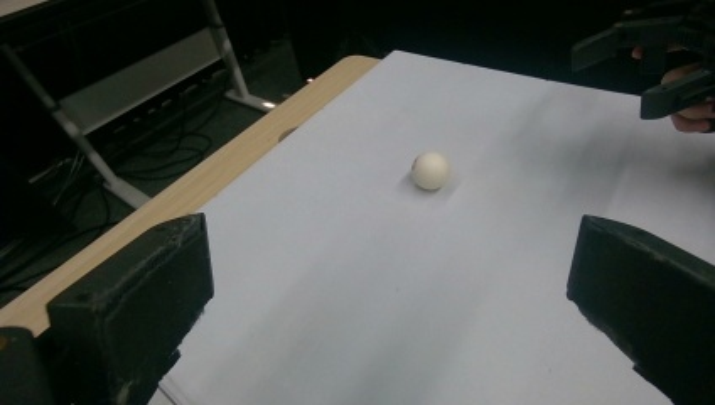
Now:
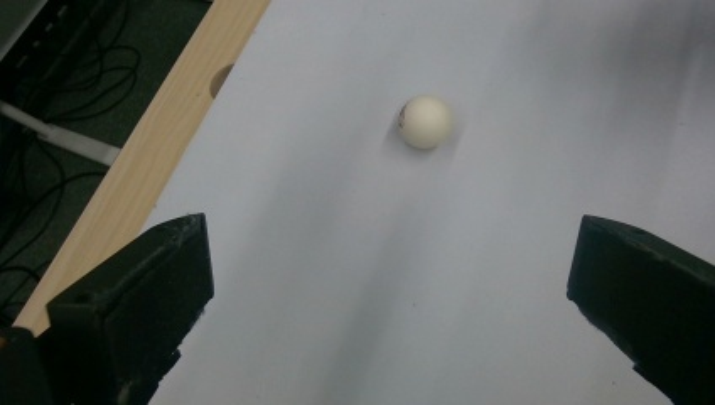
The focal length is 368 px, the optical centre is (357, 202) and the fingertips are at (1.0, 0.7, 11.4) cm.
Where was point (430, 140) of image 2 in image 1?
[435, 183]
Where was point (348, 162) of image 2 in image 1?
[368, 192]
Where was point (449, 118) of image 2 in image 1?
[450, 169]
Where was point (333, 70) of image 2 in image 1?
[371, 137]
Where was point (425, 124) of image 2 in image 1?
[432, 168]
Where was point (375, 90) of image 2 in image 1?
[399, 153]
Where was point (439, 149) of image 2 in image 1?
[441, 191]
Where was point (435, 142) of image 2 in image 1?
[439, 185]
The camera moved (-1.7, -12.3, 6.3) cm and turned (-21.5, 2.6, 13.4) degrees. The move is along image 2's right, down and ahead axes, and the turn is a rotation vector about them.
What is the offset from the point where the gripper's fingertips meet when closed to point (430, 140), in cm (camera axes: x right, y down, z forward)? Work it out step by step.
Same point in image 1: (435, 183)
Lens distortion: small
With the camera's turn undone = (435, 183) rotated by (21.5, -2.6, -13.4) degrees = (401, 19)
Disparity in y = 19 - 140 = -121 px
Pixels from centre = 19 - 202 = -183 px
Depth = (focal length · move down - pixels from centre · move ahead) / disparity = (368 · (-12.3) - (-183) · 6.3) / (-121) = (-4526.4 - (-1152.9)) / (-121) = -3373.5 / (-121) = 27.9 cm
Right of the camera = (x - centre x) · depth / focal length = (430 - 357) · 27.9 / 368 = 5.5 cm
Down from the camera = (y - centre y) · depth / focal length = (140 - 202) · 27.9 / 368 = -4.7 cm
From the fingertips = (right, down, depth) - fingertips = (5.5, -4.7, 27.9) - (1.0, 0.7, 11.4) = (4.5, -5.4, 16.5) cm
Is that point where the fingertips would close? no
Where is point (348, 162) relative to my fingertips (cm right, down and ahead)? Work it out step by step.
Same point in image 1: (368, 192)
Lens distortion: small
With the camera's turn undone = (368, 192) rotated by (21.5, -2.6, -13.4) degrees = (331, 46)
Disparity in y = 46 - 162 = -116 px
Pixels from centre = 46 - 202 = -156 px
Depth = (focal length · move down - pixels from centre · move ahead) / disparity = (368 · (-12.3) - (-156) · 6.3) / (-116) = (-4526.4 - (-982.8)) / (-116) = -3543.6 / (-116) = 30.5 cm
Right of the camera = (x - centre x) · depth / focal length = (348 - 357) · 30.5 / 368 = -0.7 cm
Down from the camera = (y - centre y) · depth / focal length = (162 - 202) · 30.5 / 368 = -3.3 cm
From the fingertips = (right, down, depth) - fingertips = (-0.7, -3.3, 30.5) - (1.0, 0.7, 11.4) = (-1.7, -4.0, 19.1) cm
Is that point where the fingertips would close? no
